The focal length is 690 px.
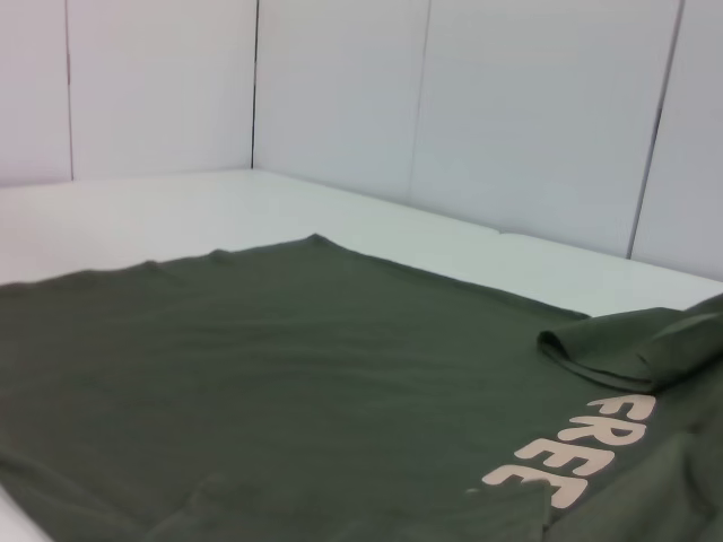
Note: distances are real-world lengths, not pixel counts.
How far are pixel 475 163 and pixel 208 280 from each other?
54.1 cm

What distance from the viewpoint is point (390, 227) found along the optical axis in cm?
103.5

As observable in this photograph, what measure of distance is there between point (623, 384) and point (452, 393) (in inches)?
5.59

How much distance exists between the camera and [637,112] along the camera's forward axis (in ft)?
3.033

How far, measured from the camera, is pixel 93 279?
695 mm

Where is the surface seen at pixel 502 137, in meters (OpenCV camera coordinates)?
(0.227, -0.212, 1.057)

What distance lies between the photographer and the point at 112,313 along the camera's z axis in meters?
0.612

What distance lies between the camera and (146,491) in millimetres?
371

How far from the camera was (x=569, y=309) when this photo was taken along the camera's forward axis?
711 millimetres

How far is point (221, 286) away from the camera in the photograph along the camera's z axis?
27.72 inches

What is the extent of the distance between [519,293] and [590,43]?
0.408 meters

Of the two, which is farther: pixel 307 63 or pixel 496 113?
pixel 307 63

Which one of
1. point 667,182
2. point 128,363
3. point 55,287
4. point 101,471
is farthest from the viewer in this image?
point 667,182

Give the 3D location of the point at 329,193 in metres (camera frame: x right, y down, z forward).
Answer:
(-0.044, -0.148, 1.238)

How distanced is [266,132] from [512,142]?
540 mm

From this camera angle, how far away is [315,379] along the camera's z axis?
51.0 centimetres

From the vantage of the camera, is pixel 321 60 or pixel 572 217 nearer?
pixel 572 217

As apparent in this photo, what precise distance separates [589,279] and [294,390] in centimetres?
49.0

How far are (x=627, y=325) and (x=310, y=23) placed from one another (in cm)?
89.0

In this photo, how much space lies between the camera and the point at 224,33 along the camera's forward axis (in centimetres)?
127.9

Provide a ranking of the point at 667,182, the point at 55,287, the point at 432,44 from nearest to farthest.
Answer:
the point at 55,287 < the point at 667,182 < the point at 432,44

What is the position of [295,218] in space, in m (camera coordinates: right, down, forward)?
(-0.088, -0.086, 1.036)

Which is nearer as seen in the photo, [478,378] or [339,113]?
[478,378]
